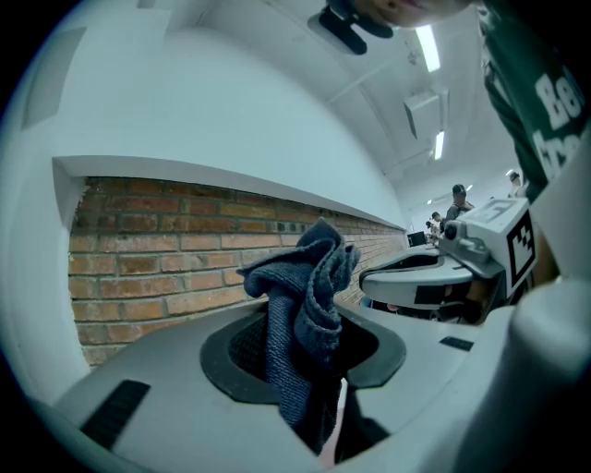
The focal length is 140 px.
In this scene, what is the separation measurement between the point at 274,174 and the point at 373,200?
3.812ft

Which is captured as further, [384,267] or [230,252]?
[230,252]

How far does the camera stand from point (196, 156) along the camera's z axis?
0.266m

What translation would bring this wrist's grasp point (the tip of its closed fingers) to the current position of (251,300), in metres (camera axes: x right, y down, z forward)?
(-0.164, 0.160, 0.313)

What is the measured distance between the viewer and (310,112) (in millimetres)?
815

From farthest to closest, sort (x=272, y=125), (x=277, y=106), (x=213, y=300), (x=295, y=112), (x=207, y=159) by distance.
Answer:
(x=295, y=112), (x=277, y=106), (x=272, y=125), (x=213, y=300), (x=207, y=159)

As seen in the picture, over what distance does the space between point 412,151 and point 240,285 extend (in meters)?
3.658

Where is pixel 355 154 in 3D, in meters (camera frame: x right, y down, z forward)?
(0.568, -0.826, 1.250)

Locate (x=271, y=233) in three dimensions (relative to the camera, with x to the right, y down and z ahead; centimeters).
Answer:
(-11.1, -1.1, 54.7)

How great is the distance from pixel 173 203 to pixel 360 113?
2.254 metres

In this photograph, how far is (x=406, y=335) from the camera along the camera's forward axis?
0.161ft

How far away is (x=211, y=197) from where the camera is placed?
1.365ft

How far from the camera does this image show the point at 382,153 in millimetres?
2282

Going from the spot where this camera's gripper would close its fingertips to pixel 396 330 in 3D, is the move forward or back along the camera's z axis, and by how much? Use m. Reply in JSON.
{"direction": "back", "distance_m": 0.055}

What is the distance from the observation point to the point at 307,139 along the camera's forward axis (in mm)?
652

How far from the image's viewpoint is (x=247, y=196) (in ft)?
1.688

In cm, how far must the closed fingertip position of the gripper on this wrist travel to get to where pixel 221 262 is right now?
37.8

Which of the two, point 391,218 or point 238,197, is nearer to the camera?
point 238,197

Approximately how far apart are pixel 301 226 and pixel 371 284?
569 mm

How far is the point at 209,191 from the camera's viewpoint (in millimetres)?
414

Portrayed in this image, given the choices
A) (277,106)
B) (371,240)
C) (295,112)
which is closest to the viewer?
(277,106)

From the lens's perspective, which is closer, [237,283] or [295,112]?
[237,283]

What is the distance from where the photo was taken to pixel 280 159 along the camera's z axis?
46.5 centimetres

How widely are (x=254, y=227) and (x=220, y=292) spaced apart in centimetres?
25.0

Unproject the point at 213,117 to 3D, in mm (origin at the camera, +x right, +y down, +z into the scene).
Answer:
(-258, -358, 308)

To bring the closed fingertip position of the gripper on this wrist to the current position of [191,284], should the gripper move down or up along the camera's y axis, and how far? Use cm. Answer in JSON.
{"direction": "down", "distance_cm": 8.0}

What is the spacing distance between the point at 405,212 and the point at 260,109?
14.717ft
